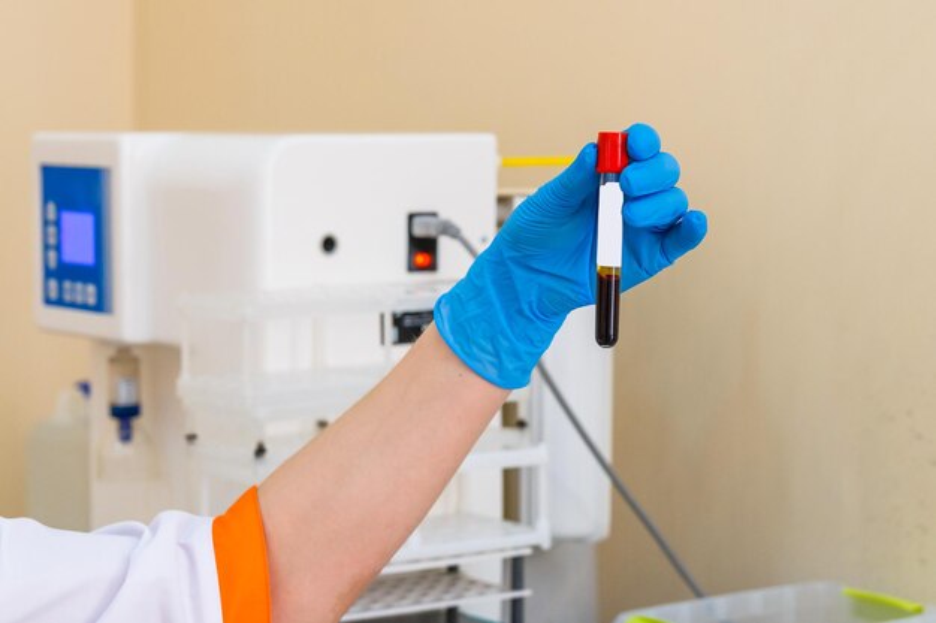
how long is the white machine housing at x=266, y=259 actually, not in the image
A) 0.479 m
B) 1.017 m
A
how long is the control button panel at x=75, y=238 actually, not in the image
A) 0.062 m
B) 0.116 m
B
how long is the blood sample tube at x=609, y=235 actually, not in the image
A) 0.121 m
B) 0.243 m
A
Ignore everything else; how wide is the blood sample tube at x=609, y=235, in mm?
14 mm
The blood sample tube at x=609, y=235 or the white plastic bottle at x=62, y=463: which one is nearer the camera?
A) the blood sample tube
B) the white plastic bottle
A
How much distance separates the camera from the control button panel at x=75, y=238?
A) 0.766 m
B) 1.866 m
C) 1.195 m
B
